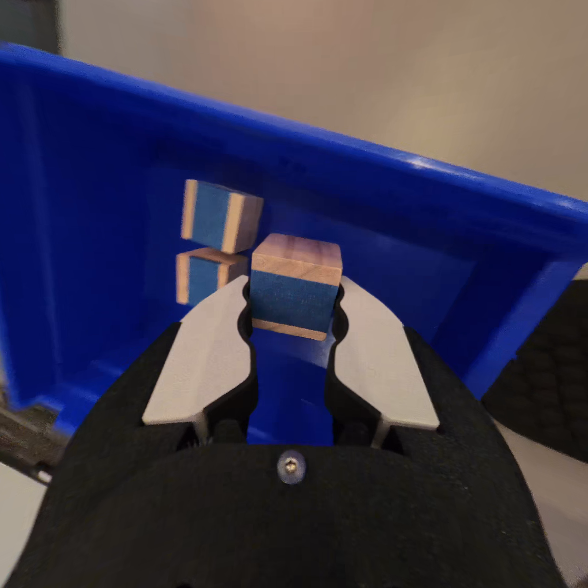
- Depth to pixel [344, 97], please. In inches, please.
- 6.3 in from the camera.
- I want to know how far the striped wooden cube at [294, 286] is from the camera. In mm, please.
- Close to 108 mm.
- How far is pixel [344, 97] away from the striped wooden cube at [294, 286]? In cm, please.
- Best guess: 13.8 cm.
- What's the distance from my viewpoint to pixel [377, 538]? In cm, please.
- 4.1 cm, roughly.
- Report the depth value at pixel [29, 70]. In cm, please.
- The camera is 10.3 cm from pixel [29, 70].
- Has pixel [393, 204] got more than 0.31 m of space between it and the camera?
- no
